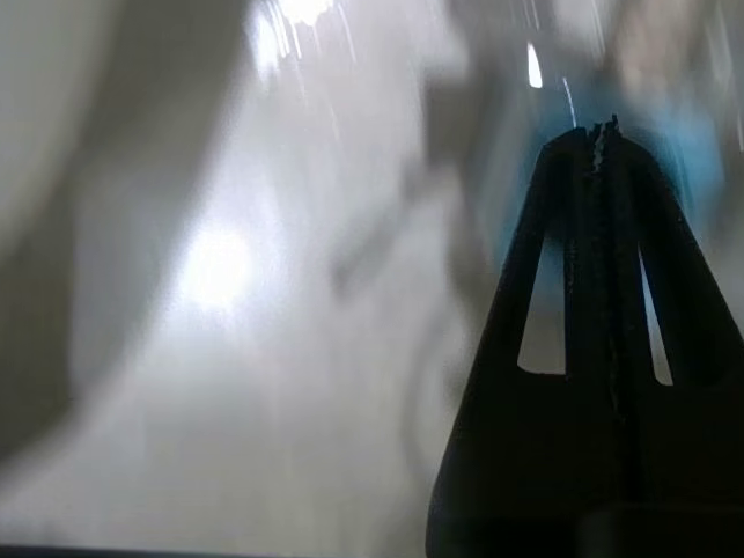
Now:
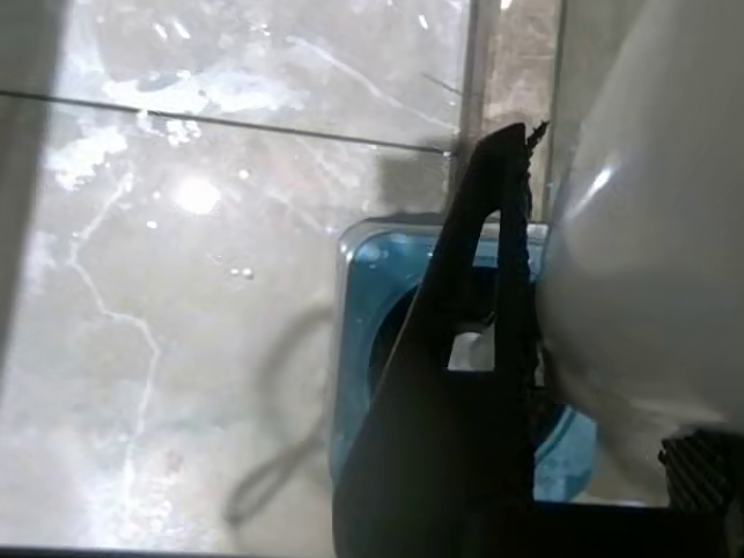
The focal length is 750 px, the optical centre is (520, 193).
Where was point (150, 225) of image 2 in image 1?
[356, 46]
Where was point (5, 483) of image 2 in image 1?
[219, 219]
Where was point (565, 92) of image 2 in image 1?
[713, 6]
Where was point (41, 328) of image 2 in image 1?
[262, 109]
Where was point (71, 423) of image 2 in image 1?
[272, 186]
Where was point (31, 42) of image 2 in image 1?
out of view
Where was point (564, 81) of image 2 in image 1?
out of view
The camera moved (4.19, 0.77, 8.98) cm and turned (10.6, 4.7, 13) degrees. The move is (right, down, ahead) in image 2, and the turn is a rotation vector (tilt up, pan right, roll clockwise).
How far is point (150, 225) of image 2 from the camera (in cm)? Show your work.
Same point in image 1: (356, 46)
Lens distortion: small
With the camera's turn undone = (356, 46) rotated by (-10.6, -4.7, -13) degrees = (280, 232)
Disparity in x = 280 - 150 = 130 px
Pixels from centre = 280 - 520 = -240 px
Depth = (focal length · move right - pixels from centre · move ahead) / disparity = (750 · 4.19 - (-240) · 8.98) / 130 = (3142.5 - (-2155.2)) / 130 = 5297.7 / 130 = 40.8 cm
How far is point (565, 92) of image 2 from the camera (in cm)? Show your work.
Same point in image 1: (713, 6)
Lens distortion: small
With the camera's turn undone = (713, 6) rotated by (-10.6, -4.7, -13) degrees = (615, 119)
Disparity in x = 615 - 565 = 50 px
Pixels from centre = 615 - 520 = 95 px
Depth = (focal length · move right - pixels from centre · move ahead) / disparity = (750 · 4.19 - 95 · 8.98) / 50 = (3142.5 - 853.1) / 50 = 2289.4 / 50 = 45.8 cm
